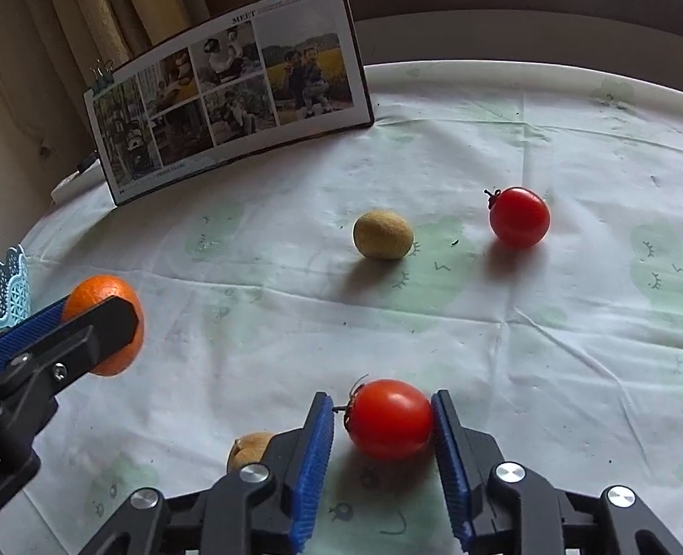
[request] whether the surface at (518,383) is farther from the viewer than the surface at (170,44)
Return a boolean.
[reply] False
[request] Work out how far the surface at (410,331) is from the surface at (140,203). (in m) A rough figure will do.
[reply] 0.32 metres.
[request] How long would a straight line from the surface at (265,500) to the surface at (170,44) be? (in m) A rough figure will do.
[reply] 0.37 metres.
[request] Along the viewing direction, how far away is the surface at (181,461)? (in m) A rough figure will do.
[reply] 0.13 metres.
